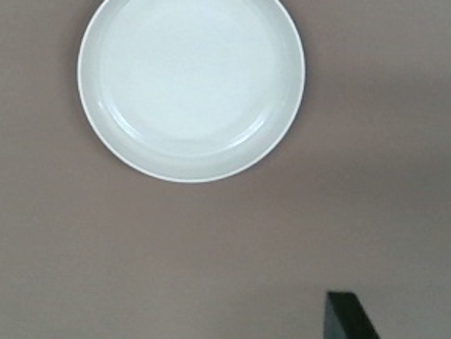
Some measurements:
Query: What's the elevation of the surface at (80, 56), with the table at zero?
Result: 0.025m
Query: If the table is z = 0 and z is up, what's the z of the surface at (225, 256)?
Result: 0.000m
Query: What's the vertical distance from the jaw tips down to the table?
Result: 0.396m
